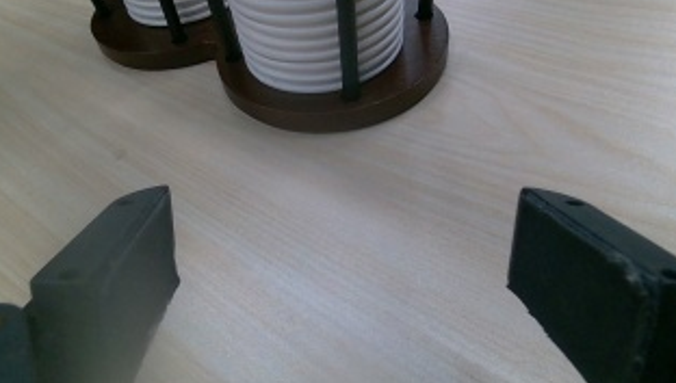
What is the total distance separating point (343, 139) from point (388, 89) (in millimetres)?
27

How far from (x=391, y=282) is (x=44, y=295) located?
0.106 m

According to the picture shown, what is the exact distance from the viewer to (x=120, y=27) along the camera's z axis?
0.248m

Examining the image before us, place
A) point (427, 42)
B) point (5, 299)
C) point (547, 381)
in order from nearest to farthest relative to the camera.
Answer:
point (547, 381)
point (5, 299)
point (427, 42)

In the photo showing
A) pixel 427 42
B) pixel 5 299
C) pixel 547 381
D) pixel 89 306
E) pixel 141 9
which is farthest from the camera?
pixel 141 9

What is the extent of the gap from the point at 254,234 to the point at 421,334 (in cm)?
6.5

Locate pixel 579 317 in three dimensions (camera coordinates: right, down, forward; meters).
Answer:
(0.040, 0.021, 0.082)

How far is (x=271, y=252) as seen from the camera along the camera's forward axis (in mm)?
160

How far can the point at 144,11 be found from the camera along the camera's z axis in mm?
234

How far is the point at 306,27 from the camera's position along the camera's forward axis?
0.167m

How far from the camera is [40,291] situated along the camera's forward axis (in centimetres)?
5.9

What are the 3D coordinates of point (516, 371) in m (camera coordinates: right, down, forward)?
(0.047, 0.048, 0.130)

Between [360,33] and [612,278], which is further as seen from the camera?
[360,33]

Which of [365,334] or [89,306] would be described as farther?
[365,334]

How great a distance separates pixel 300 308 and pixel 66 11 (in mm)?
263

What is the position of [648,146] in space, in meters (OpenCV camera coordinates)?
(0.109, -0.016, 0.174)

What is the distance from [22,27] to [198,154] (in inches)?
7.43

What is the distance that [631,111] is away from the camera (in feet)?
0.610

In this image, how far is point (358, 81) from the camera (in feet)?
0.600

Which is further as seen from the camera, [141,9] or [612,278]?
[141,9]

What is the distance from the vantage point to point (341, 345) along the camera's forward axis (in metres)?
0.138

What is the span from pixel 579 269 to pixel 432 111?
0.408 ft

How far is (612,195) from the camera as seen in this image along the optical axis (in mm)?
163
